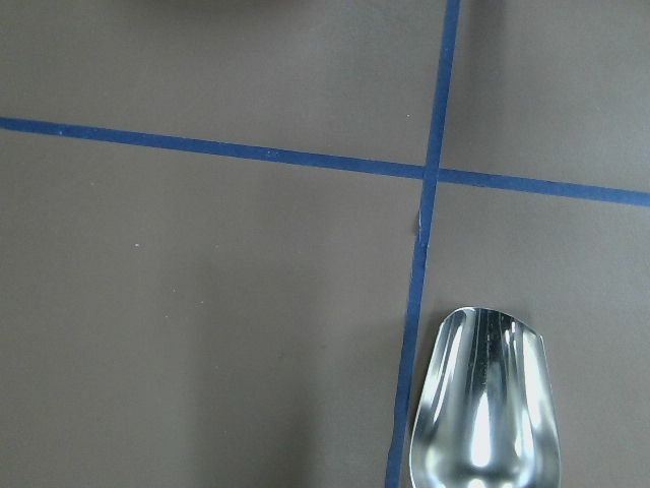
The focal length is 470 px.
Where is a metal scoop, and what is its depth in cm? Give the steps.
Pixel: (486, 403)
Edge pixels: (419, 397), (551, 397)
Size in the image = 551 − 419 = 132 px
True size ≈ 9.3 cm
Depth = focal length × true size ÷ size in the image = 470 × 9.3 ÷ 132 = 33.1 cm
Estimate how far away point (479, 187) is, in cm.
34.6
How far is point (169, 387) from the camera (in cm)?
35.3
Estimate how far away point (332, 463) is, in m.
0.35
